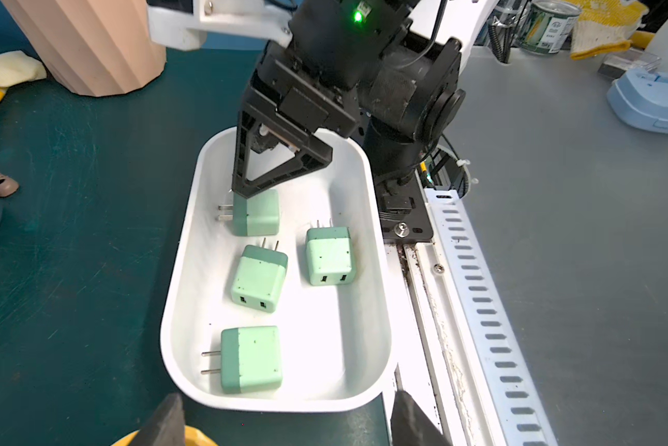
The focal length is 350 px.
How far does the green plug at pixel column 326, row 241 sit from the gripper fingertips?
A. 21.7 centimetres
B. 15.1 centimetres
A.
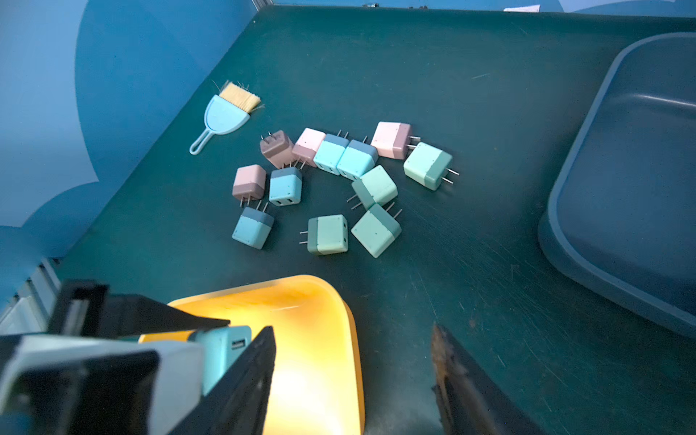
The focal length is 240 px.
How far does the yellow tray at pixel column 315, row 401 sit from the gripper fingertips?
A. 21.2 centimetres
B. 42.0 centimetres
A.
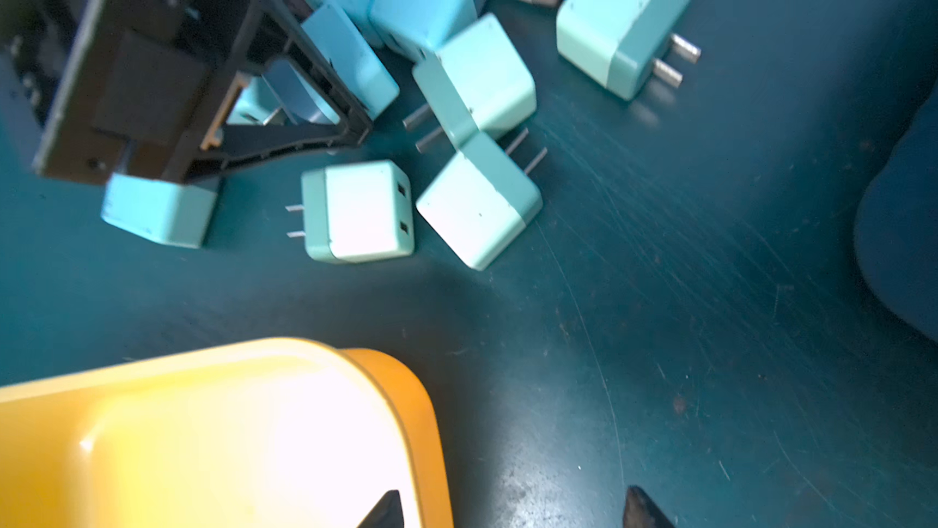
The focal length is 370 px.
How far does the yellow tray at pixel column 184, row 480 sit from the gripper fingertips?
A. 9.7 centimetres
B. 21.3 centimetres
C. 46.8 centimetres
B.
